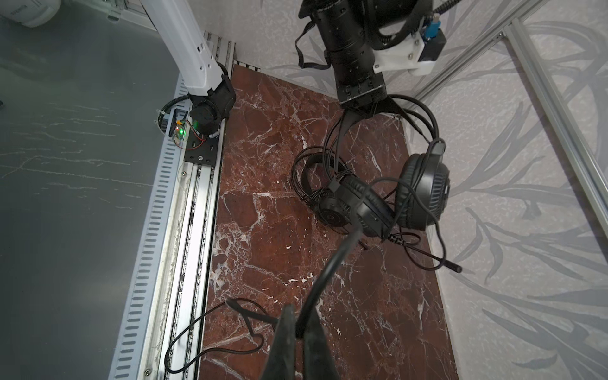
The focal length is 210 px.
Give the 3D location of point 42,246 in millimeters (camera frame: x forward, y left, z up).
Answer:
(367, 436, -88)

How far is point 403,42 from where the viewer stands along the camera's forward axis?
11.26 inches

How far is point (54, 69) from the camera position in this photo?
46.1 cm

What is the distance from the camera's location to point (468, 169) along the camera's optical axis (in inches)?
27.56

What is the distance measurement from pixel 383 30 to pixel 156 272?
1.758 ft

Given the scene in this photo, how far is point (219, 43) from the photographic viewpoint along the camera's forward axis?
2.185 feet

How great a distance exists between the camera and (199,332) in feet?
1.373

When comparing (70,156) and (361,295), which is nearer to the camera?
(70,156)

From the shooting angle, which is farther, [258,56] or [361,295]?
[258,56]

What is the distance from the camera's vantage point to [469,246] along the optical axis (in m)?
0.672

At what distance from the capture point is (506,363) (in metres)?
0.560

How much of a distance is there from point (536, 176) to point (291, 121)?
67.3 centimetres

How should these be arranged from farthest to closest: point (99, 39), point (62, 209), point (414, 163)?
point (99, 39) → point (62, 209) → point (414, 163)

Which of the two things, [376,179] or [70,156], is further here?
[376,179]

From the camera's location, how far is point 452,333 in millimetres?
664

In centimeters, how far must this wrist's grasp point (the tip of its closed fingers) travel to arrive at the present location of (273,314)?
43.9

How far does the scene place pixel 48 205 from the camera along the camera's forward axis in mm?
387

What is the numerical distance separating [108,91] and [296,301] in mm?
629

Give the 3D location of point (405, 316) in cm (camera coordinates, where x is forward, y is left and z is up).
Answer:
(61.5, -31.4, -33.6)

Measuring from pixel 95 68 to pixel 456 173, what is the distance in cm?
106.3

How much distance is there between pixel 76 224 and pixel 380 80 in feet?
1.872

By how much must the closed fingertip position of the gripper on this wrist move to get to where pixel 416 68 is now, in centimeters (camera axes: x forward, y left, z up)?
(21.1, -17.4, 21.5)

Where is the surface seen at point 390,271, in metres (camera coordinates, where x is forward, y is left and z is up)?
(0.644, -0.285, -0.225)

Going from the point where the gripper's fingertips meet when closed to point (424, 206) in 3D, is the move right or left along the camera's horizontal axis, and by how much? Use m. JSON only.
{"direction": "right", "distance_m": 0.165}

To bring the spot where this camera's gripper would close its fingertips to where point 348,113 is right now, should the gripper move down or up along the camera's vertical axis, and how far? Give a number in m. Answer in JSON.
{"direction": "up", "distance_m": 0.174}

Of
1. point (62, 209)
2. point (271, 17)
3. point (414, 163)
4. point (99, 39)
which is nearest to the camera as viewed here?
point (414, 163)

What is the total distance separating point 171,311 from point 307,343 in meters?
0.450
